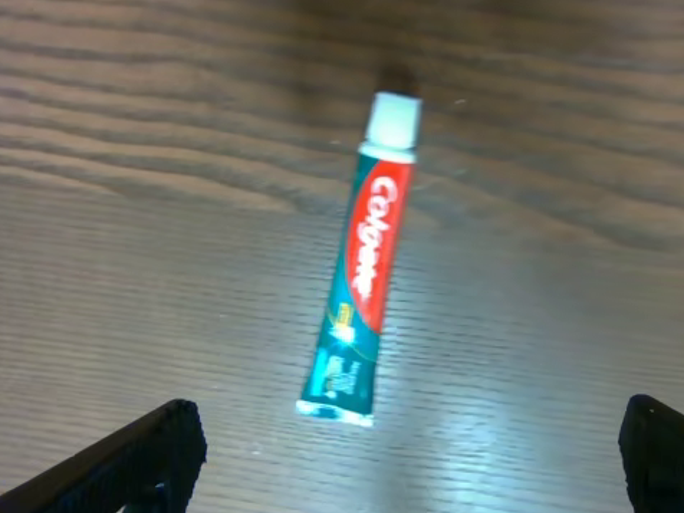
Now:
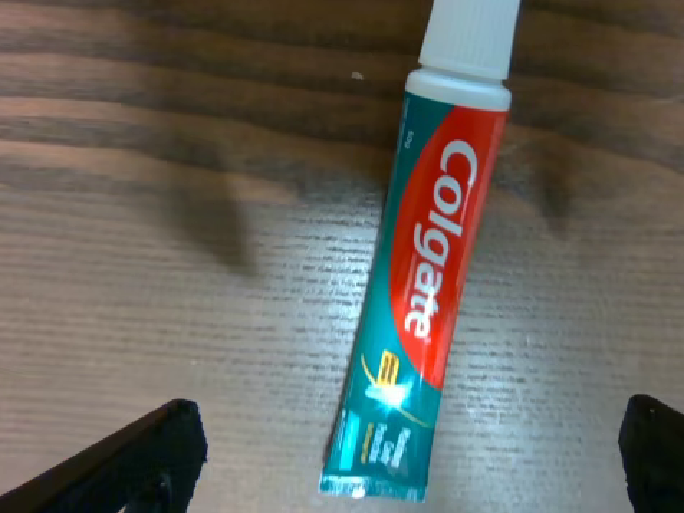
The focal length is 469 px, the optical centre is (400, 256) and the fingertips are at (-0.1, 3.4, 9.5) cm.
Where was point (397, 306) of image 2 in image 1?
[351, 274]
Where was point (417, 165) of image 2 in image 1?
[360, 190]
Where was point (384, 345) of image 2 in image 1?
[341, 298]
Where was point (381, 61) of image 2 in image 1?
[350, 135]
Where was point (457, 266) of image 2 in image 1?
[385, 249]
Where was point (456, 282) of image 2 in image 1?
[384, 259]
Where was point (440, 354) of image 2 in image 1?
[378, 307]
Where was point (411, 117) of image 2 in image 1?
[359, 164]
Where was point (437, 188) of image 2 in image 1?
[371, 203]
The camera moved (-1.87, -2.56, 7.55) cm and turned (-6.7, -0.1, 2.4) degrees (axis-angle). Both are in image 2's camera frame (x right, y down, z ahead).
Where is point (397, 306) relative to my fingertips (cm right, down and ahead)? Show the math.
Same point in image 1: (351, 274)
Lens distortion: small
With the camera's turn undone = (351, 274) rotated by (6.7, 0.1, -2.4) degrees = (351, 221)
Shift in y = 221 - 306 = -85 px
Pixels from centre = 221 - 256 = -35 px
Depth = (focal length * move down - pixels from centre * move ahead) / shift = (469 * (-2.56) - (-35) * 7.55) / (-85) = (-1200.64 - (-264.25)) / (-85) = -936.39 / (-85) = 11.0 cm
Right of the camera = (x - centre x) * depth / focal length = (397 - 400) * 11.0 / 469 = -0.1 cm
Down from the camera = (y - centre y) * depth / focal length = (306 - 256) * 11.0 / 469 = 1.2 cm
Offset = (right, down, depth) - fingertips = (-0.1, 1.2, 11.0) - (-0.1, 3.4, 9.5) = (0.0, -2.2, 1.5) cm
Between the fingers? no
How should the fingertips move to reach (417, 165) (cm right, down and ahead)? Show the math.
Same point in image 1: (360, 190)
Lens distortion: small
With the camera's turn undone = (360, 190) rotated by (6.7, 0.1, -2.4) degrees = (356, 135)
Shift in x = 356 - 417 = -61 px
Pixels from centre = 356 - 400 = -44 px
Depth = (focal length * move right - pixels from centre * move ahead) / shift = (469 * (-1.87) - (-44) * 7.55) / (-61) = (-877.03 - (-332.2)) / (-61) = -544.83 / (-61) = 8.9 cm
Right of the camera = (x - centre x) * depth / focal length = (417 - 400) * 8.9 / 469 = 0.3 cm
Down from the camera = (y - centre y) * depth / focal length = (165 - 256) * 8.9 / 469 = -1.7 cm
Offset = (right, down, depth) - fingertips = (0.3, -1.7, 8.9) - (-0.1, 3.4, 9.5) = (0.4, -5.1, -0.6) cm
Between the fingers? no
